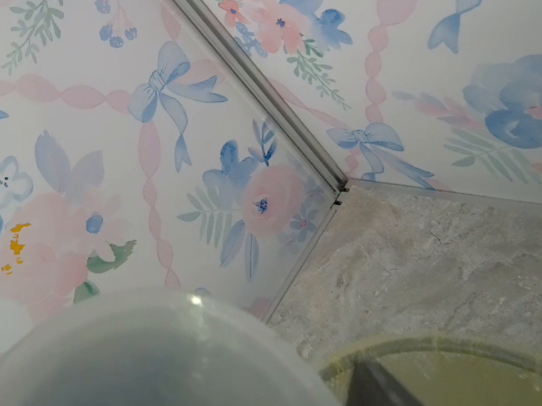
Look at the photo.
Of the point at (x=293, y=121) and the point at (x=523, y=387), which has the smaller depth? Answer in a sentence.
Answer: It's the point at (x=523, y=387).
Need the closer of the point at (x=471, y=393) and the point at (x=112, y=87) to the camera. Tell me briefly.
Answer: The point at (x=471, y=393).
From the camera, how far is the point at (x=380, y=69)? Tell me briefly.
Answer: Maybe 63.2 centimeters.
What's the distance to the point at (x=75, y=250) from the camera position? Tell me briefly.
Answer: Maybe 65.1 centimeters.
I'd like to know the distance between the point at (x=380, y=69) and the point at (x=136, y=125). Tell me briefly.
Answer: Best guess: 36.9 centimeters.
